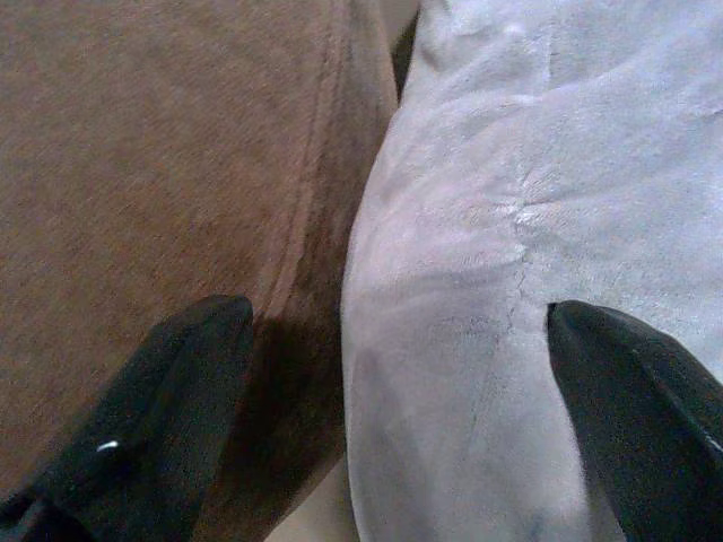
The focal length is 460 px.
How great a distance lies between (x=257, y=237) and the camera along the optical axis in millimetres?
126

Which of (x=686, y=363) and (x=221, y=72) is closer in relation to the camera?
(x=686, y=363)

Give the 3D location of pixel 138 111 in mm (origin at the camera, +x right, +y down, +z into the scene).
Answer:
(-62, -44, 126)

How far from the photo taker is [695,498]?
0.063 metres

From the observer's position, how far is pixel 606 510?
87 millimetres

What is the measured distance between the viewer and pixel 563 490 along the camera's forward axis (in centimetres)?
9.1

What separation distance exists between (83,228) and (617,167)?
13.2 cm

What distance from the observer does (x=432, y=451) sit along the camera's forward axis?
4.38 inches

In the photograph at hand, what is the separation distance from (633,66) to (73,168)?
5.94 inches

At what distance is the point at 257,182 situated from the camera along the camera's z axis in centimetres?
13.0

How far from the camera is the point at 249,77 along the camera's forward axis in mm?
139

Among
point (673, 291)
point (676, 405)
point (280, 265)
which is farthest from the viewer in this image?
point (280, 265)

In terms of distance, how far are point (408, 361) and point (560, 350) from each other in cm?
3.8

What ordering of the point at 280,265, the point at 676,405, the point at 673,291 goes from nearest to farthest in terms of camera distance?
the point at 676,405, the point at 673,291, the point at 280,265

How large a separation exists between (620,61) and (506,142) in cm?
3.9

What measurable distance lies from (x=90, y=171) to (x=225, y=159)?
0.110 ft

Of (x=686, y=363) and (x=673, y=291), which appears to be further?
(x=673, y=291)

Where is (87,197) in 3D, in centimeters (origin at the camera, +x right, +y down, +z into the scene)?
(-7.0, -1.9, 11.6)

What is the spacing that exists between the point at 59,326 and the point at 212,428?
5.1 cm

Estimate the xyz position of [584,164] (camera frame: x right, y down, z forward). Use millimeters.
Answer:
(55, -27, 115)

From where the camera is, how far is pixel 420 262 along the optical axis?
119 millimetres

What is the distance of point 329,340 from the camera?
0.144 m

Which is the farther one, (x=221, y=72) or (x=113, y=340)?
(x=221, y=72)
